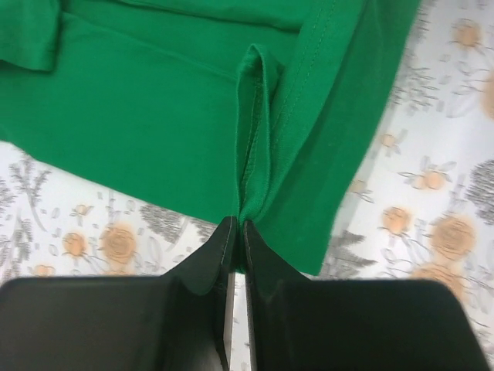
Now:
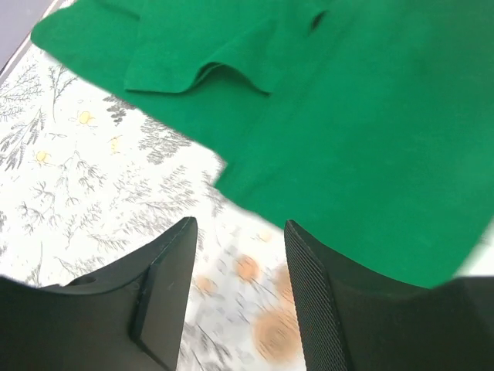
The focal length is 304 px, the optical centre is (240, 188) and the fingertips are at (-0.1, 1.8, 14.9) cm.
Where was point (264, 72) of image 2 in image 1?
[27, 49]
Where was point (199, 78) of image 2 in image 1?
out of view
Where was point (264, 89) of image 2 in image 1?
[32, 67]
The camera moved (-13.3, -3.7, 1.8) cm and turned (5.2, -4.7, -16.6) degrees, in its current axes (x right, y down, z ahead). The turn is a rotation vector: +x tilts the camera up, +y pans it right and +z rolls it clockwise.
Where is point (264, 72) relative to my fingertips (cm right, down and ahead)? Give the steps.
Same point in image 1: (27, 49)
Lens distortion: small
With the camera's turn undone = (27, 49) rotated by (-5.2, 4.7, 16.6) degrees = (109, 40)
Parallax in x = 109 − 264 = -155 px
Pixels from centre = 109 − 240 = -131 px
Depth = (focal length × move right − pixels from centre × move ahead) ÷ parallax = (304 × (-13.3) − (-131) × 1.8) ÷ (-155) = (-4043.2 − (-235.8)) ÷ (-155) = -3807.4 ÷ (-155) = 24.6 cm
Right of the camera = (x − centre x) × depth ÷ focal length = (264 − 240) × 24.6 ÷ 304 = 1.9 cm
Down from the camera = (y − centre y) × depth ÷ focal length = (72 − 188) × 24.6 ÷ 304 = -9.4 cm
Offset = (right, down, depth) − fingertips = (1.9, -9.4, 24.6) − (-0.1, 1.8, 14.9) = (2.0, -11.2, 9.7) cm
Is that point where the fingertips would close? no
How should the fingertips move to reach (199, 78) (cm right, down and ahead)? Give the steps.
Same point in image 1: out of view, so can't triangulate
Depth ≈ 25.1 cm
Right of the camera = (x − centre x) × depth ÷ focal length = (199 − 240) × 25.1 ÷ 304 = -3.4 cm
Down from the camera = (y − centre y) × depth ÷ focal length = (78 − 188) × 25.1 ÷ 304 = -9.1 cm
Offset = (right, down, depth) − fingertips = (-3.4, -9.1, 25.1) − (-0.1, 1.8, 14.9) = (-3.3, -10.9, 10.2) cm
Is that point where the fingertips would close? no
